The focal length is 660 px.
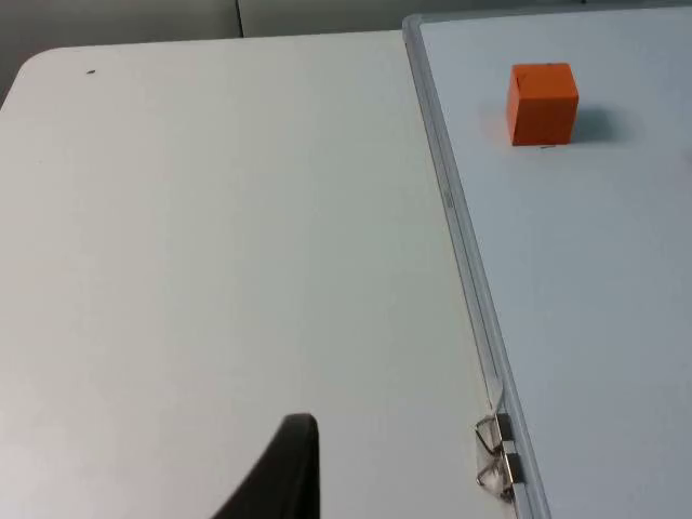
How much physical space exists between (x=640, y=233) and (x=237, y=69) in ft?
1.426

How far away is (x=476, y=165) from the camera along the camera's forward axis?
1.921 feet

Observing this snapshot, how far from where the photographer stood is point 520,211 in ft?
1.793

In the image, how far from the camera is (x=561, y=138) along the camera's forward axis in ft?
1.932

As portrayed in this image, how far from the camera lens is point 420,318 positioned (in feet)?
1.595

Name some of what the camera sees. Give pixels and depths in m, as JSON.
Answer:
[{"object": "binder clip", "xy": [495, 460], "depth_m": 0.409}]

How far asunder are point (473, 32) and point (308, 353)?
0.441m

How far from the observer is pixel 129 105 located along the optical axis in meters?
0.672

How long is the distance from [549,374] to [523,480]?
0.259 feet

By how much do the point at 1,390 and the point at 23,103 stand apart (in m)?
0.351

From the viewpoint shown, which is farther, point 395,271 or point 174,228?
point 174,228

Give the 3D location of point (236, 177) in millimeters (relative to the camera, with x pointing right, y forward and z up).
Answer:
(-102, 595, 85)

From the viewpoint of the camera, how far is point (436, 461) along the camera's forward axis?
414mm

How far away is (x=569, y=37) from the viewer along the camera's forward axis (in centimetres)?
71.5

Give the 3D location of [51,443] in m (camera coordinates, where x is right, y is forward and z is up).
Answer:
(-0.191, 0.430, -0.110)

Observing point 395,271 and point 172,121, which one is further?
point 172,121

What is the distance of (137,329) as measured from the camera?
48.7 cm

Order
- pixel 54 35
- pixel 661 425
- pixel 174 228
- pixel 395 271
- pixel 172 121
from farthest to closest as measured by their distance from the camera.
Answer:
pixel 54 35 > pixel 172 121 > pixel 174 228 > pixel 395 271 > pixel 661 425
